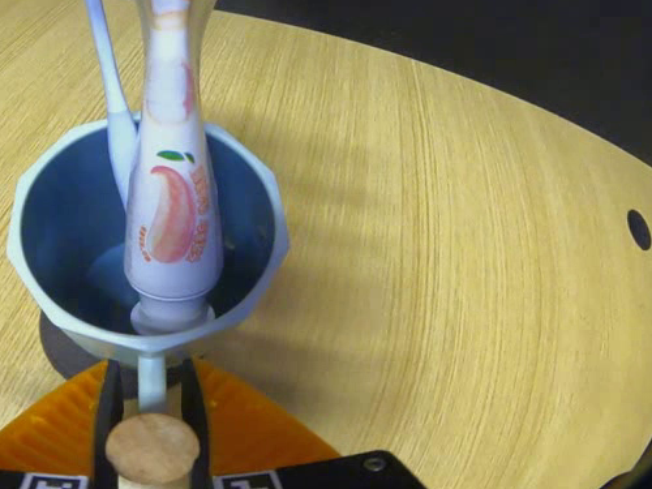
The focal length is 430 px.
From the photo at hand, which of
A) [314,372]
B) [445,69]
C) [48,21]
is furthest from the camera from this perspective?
[445,69]

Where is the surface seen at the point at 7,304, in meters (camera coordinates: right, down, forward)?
(-0.169, 0.045, 0.179)

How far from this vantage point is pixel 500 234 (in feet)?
1.030

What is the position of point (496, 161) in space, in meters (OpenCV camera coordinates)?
(0.163, -0.074, 0.356)

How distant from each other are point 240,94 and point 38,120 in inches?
6.38

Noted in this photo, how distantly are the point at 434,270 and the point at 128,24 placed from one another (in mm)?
377

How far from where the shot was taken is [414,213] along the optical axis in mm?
296

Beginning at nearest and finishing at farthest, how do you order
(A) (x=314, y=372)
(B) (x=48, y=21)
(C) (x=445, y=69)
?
(A) (x=314, y=372) → (B) (x=48, y=21) → (C) (x=445, y=69)

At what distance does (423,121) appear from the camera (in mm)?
353

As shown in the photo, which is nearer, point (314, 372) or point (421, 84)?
point (314, 372)

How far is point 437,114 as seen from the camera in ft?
1.200

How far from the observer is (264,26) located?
0.360m

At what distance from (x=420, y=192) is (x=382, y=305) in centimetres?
10.4

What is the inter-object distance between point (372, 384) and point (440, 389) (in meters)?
0.048

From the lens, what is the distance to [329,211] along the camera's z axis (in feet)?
0.905

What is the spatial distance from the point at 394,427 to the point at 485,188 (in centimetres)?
21.6

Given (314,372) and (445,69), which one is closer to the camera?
(314,372)

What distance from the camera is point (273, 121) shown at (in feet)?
0.985

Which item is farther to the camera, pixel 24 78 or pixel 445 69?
pixel 445 69

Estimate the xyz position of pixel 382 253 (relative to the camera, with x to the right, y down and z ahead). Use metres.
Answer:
(0.038, 0.007, 0.272)

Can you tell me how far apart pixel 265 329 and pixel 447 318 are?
0.393 feet

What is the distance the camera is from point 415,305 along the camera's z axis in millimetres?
261

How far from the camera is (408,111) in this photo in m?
0.354
